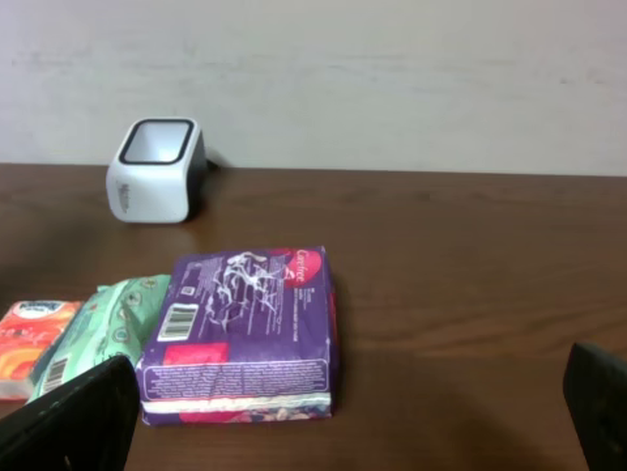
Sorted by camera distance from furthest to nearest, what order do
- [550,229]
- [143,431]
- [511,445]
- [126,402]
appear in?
[550,229] > [143,431] > [511,445] > [126,402]

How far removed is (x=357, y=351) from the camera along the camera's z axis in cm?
31.8

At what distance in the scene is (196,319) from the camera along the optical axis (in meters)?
0.27

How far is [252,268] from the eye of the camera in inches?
12.20

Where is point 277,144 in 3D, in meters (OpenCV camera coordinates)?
(-0.049, -0.126, 0.593)

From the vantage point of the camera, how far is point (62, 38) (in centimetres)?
54.6

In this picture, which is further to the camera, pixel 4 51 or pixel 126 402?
pixel 4 51

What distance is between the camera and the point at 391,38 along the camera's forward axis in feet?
1.67

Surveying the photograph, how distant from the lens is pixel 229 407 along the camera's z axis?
0.843 ft

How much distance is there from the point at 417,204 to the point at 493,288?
0.17 metres

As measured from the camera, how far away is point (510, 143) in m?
0.56

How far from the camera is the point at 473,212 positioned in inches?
19.27

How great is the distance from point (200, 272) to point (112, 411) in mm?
226

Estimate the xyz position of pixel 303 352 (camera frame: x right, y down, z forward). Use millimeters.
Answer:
(-5, 68, 249)

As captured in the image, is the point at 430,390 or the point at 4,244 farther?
the point at 4,244

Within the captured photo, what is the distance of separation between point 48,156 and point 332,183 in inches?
16.28

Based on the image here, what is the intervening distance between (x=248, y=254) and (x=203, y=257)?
1.38 inches

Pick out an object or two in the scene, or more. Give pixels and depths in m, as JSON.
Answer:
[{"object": "scanner", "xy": [158, 155], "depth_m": 0.485}, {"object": "purple pack", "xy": [242, 332], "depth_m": 0.261}]
